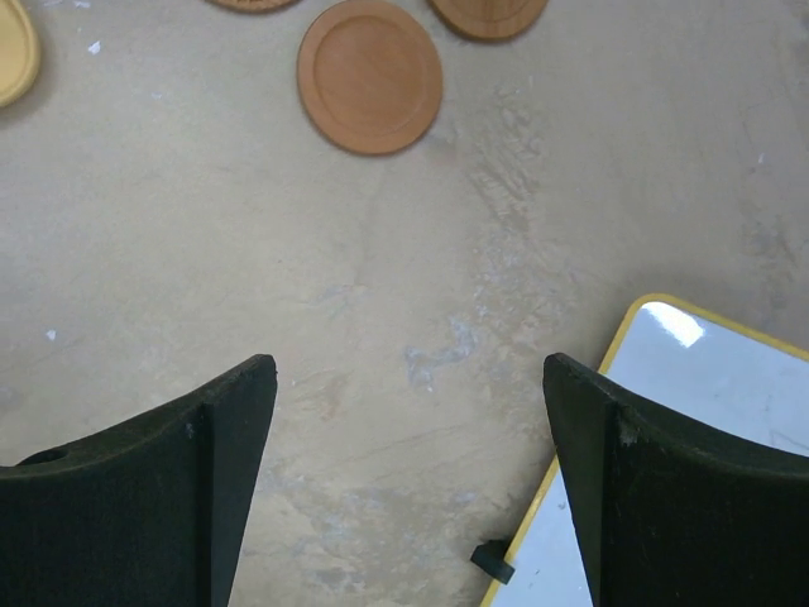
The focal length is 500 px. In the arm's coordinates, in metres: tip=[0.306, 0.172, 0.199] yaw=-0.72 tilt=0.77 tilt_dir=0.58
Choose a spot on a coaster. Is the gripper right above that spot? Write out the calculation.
Coaster: pixel (369, 66)
Going straight down, the gripper lands at: (341, 292)
Error right in the picture ≈ 0.019 m
Error up in the picture ≈ 0.139 m
Picture right, in the arm's axes = (cos(yaw), sin(yaw)) = (cos(-0.72), sin(-0.72)) = (0.752, -0.659)
Picture up, in the arm's axes = (-sin(yaw), cos(yaw)) = (0.659, 0.752)
Move = error right × picture right + error up × picture up = 0.019 × (0.752, -0.659) + 0.139 × (0.659, 0.752) = (0.106, 0.092) m
Target = tip + move = (0.306, 0.172) + (0.106, 0.092) = (0.412, 0.264) m
Length of the move = √(0.106² + 0.092²) = 0.140 m
Lined up (within 0.02 m)? 0.140 ≥ 0.02, so no
